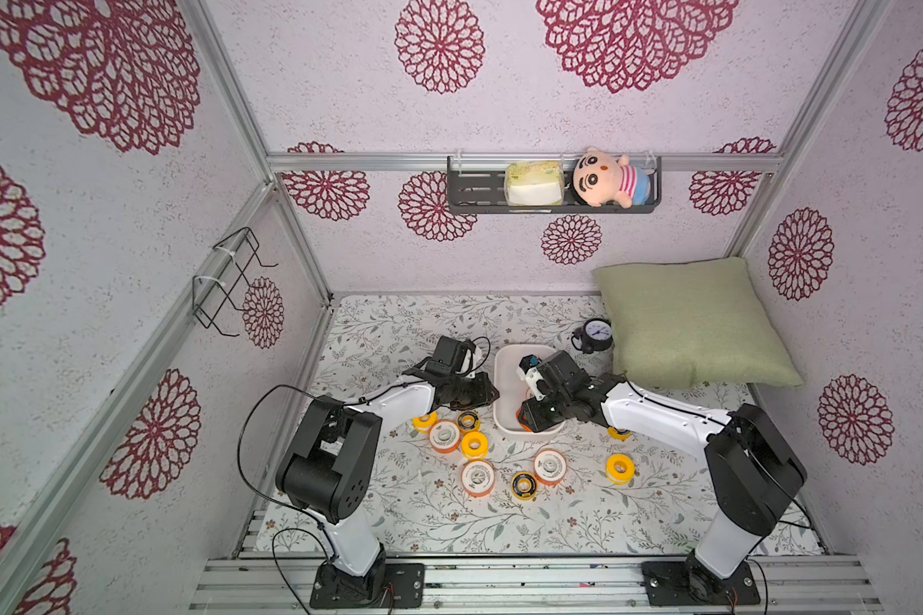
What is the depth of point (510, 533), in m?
0.819
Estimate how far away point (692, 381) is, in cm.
97.0
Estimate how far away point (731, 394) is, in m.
1.025
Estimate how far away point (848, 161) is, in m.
0.800
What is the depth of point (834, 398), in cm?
84.3
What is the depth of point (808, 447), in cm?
90.5
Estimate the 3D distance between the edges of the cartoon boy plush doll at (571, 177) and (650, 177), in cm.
17.6
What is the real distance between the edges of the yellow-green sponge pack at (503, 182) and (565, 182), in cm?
13.8
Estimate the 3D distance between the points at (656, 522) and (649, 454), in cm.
14.4
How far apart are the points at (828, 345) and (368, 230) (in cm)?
111.5
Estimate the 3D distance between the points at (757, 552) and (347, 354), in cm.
102.7
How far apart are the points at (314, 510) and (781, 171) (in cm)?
115.7
